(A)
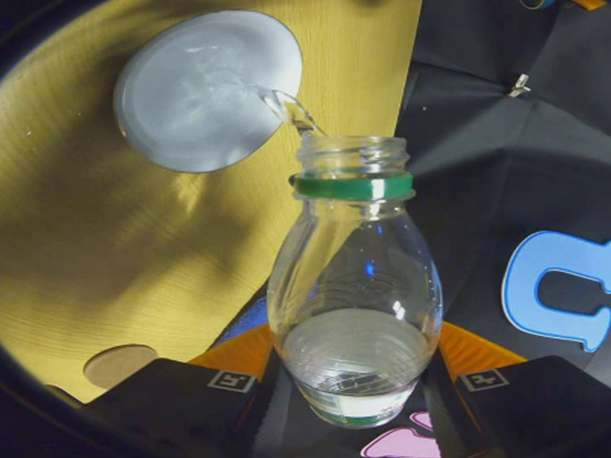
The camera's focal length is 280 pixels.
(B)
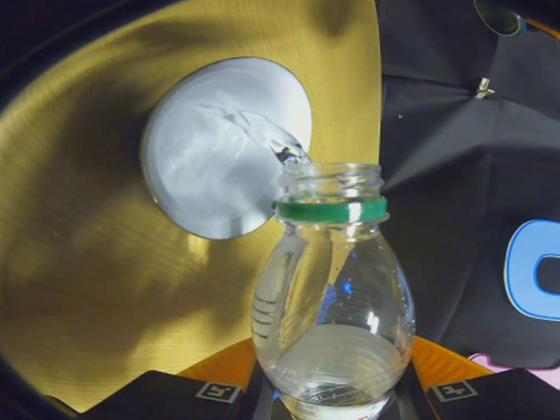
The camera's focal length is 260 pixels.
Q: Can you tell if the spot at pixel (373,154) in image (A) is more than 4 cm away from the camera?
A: Yes
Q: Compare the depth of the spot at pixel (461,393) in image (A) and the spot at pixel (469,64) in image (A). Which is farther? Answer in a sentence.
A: Between the spot at pixel (461,393) in image (A) and the spot at pixel (469,64) in image (A), the greater distance from the camera belongs to the spot at pixel (469,64) in image (A).
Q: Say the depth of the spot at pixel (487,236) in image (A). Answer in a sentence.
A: The spot at pixel (487,236) in image (A) has a depth from the camera of 49 cm.
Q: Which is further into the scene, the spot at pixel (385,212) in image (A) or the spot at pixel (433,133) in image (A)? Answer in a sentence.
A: When the spot at pixel (385,212) in image (A) and the spot at pixel (433,133) in image (A) are compared by camera distance, the farther is the spot at pixel (433,133) in image (A).
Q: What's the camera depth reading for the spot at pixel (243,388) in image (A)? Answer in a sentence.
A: The picture puts the spot at pixel (243,388) in image (A) at a depth of 7 cm.
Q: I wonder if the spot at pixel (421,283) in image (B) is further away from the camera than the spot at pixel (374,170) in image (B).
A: Yes
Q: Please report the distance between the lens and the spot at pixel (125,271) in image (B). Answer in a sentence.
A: The distance between the lens and the spot at pixel (125,271) in image (B) is 11 cm.
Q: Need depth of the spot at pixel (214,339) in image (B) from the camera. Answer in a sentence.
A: In camera coordinates, the spot at pixel (214,339) in image (B) has a depth of 18 cm.
